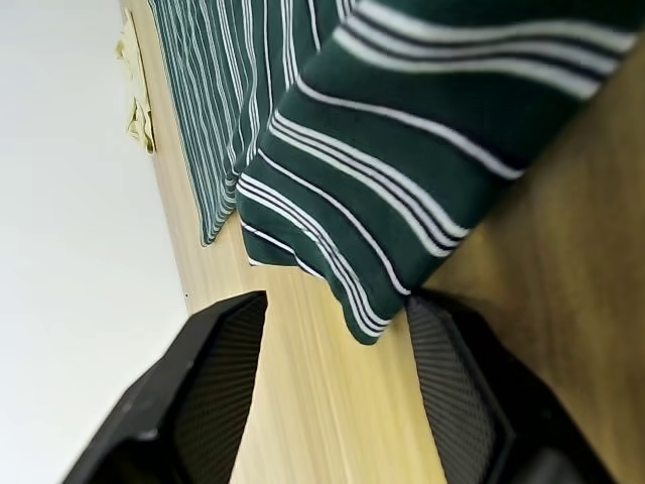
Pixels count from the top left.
From where this photo was taken, how far away is the sleeve hem located at (363,304)?
A. 7.4 inches
B. 22.9 inches
C. 13.0 inches
D. 4.2 inches
D
is the spot at pixel (404,73) behind the spot at pixel (86,275) depth-wise
A. Yes
B. No
B
What's the z-distance of the spot at pixel (619,311) from the camera?
A. 2.4 inches
B. 1.5 inches
A
what is distance of the spot at pixel (270,168) to the camera
A. 8.0 inches
B. 4.9 inches
B
Looking at this photo, is the spot at pixel (94,186) or the spot at pixel (515,265) farther from where the picture was taken?
A. the spot at pixel (94,186)
B. the spot at pixel (515,265)
A
What depth would a depth sensor at the camera report for the spot at pixel (121,75)?
A. 9.8 inches
B. 15.3 inches
C. 23.8 inches
C
Between the sleeve hem located at (363,304) and the spot at pixel (515,265), how far is it?
A. 1.9 inches
B. 1.2 inches
A
